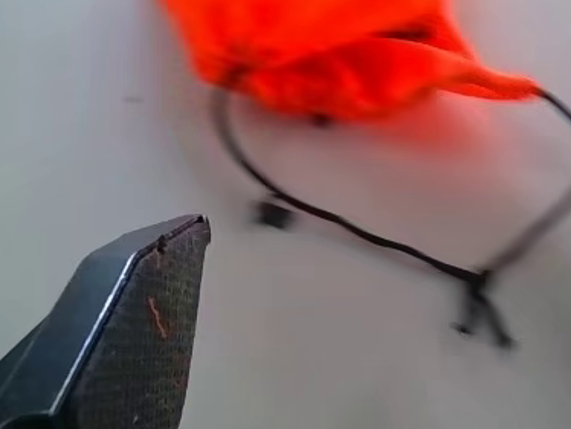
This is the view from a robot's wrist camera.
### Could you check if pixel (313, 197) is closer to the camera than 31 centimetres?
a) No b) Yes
b

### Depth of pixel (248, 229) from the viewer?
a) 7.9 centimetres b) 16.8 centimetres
b

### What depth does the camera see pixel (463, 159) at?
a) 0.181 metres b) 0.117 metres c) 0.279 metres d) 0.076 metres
a

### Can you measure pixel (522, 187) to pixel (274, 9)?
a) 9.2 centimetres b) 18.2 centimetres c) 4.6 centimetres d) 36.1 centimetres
a

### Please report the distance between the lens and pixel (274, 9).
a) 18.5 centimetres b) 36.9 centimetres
a

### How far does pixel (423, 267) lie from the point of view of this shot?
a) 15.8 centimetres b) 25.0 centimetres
a

